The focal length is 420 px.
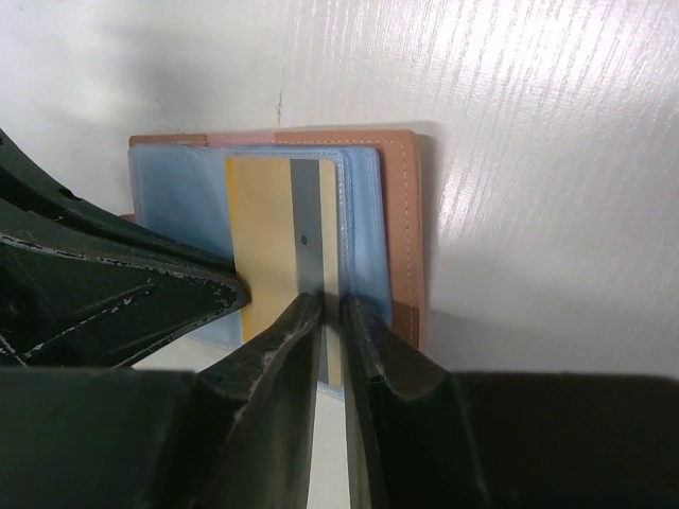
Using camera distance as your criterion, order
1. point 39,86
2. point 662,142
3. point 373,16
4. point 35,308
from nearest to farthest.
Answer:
point 662,142 < point 373,16 < point 35,308 < point 39,86

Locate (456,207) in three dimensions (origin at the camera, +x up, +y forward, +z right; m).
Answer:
(0.014, 0.129, 0.036)

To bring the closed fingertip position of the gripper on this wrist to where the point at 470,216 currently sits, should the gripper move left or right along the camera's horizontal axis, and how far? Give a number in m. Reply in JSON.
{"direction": "right", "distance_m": 0.043}

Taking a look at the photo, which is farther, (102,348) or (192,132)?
(192,132)

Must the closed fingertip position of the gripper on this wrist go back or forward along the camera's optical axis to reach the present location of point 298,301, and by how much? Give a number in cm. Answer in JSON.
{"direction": "back", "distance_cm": 1.9}

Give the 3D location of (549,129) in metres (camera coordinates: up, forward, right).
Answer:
(0.033, 0.110, 0.056)

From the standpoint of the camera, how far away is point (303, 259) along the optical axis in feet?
0.504

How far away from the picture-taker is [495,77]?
11.3cm

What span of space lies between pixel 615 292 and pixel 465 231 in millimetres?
43

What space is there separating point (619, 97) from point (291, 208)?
0.331 ft

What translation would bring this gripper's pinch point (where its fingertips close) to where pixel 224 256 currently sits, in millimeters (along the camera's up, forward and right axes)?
(17, 33, -48)

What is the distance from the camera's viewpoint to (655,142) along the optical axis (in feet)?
0.323

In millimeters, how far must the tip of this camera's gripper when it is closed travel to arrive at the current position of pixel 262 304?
38

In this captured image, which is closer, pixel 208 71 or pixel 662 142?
pixel 662 142

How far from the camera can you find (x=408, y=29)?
12.3 centimetres

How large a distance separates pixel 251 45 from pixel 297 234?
0.243 feet

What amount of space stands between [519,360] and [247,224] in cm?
10.9

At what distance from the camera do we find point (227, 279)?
0.170m

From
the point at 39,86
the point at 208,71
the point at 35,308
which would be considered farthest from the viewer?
the point at 39,86

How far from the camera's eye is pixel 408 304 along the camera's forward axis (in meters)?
0.140

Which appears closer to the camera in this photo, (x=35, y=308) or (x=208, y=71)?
(x=35, y=308)

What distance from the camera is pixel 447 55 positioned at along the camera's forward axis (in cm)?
11.9

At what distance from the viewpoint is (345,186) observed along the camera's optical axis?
13.6cm

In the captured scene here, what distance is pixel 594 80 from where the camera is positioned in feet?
0.333

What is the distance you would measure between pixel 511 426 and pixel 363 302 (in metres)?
0.099

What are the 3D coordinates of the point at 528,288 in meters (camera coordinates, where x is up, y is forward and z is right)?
(-0.011, 0.123, 0.056)

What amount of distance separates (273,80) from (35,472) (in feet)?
0.488
